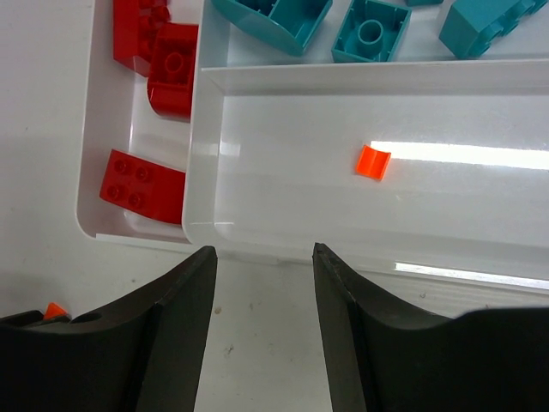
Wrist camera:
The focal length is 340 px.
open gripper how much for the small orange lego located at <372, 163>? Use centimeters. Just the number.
1.6
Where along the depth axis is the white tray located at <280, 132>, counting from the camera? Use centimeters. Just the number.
21.4
